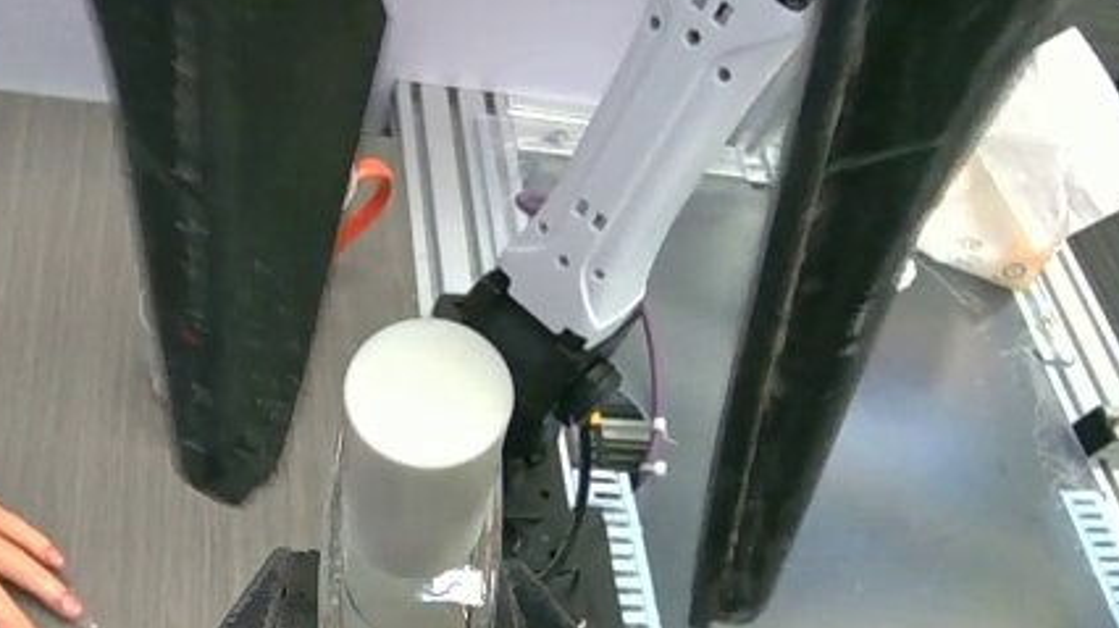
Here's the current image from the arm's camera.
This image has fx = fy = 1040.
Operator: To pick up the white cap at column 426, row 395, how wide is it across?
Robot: Approximately 1.5 centimeters.
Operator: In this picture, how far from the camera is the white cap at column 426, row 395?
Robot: Approximately 9.4 centimeters.
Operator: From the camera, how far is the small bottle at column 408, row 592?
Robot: Approximately 11.3 centimeters.
